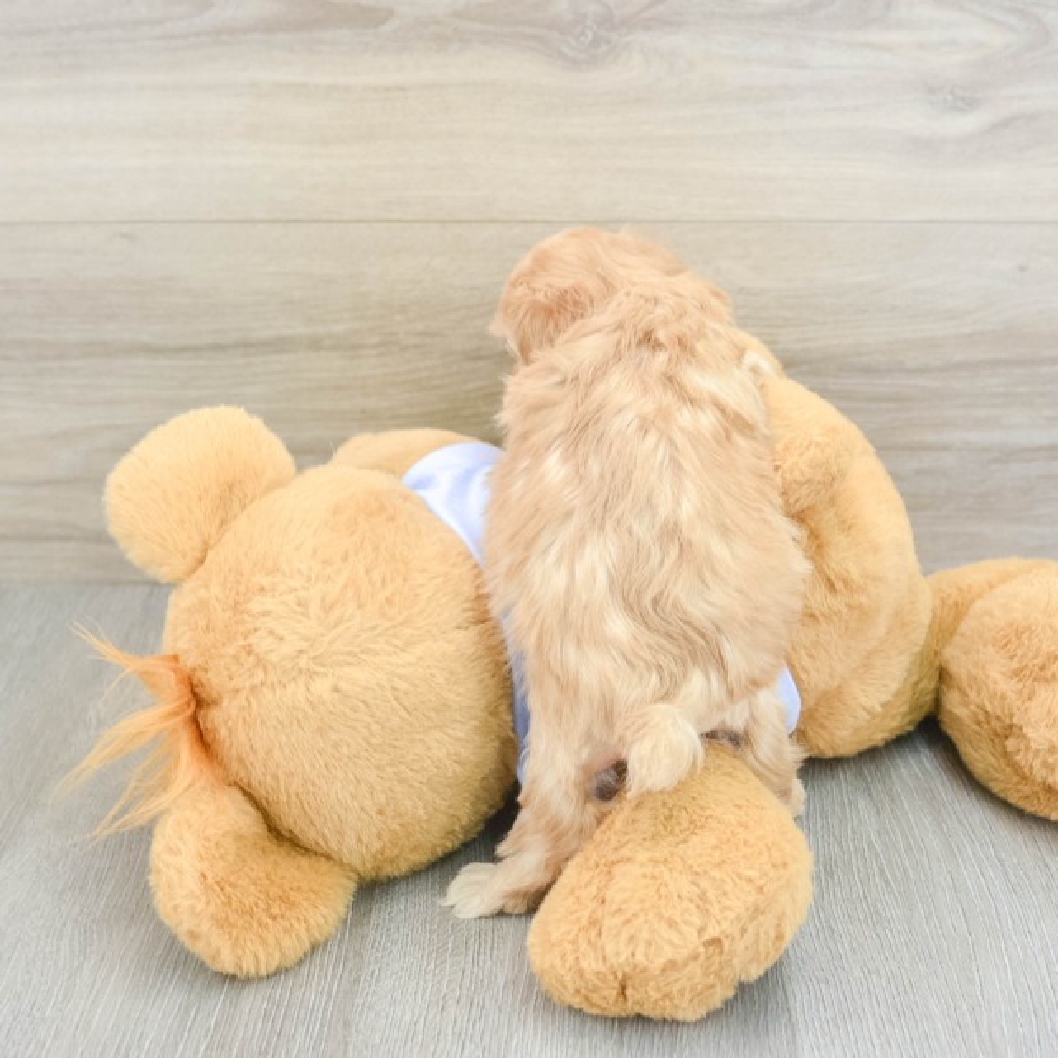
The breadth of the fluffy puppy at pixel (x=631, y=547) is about 14 centimeters.
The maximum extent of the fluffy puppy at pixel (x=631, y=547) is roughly 28 centimeters.
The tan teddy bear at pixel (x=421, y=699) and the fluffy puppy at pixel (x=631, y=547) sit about 12 centimeters from each other.
